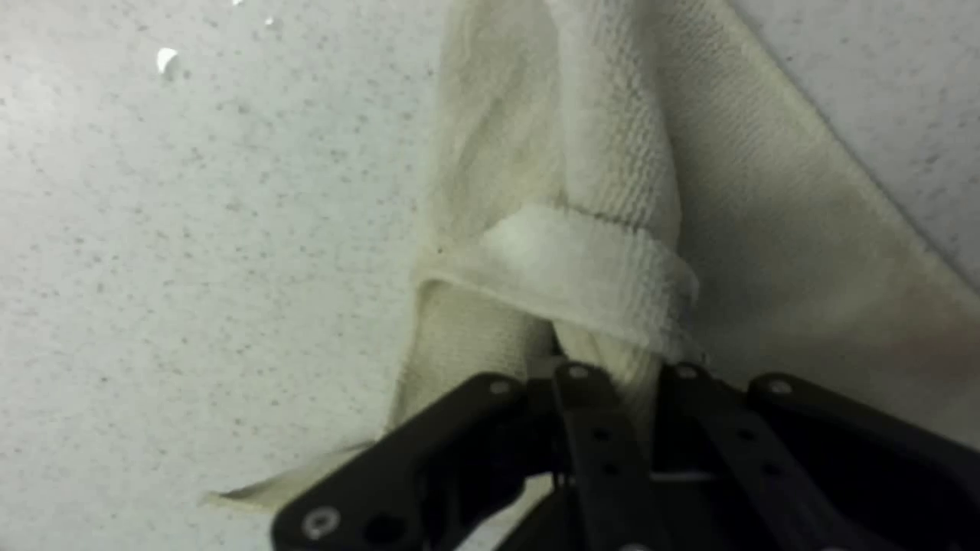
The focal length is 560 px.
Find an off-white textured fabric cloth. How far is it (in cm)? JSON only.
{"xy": [645, 167], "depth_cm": 14.1}
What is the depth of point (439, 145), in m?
0.165
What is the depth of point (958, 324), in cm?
15.9
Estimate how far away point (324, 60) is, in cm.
16.2
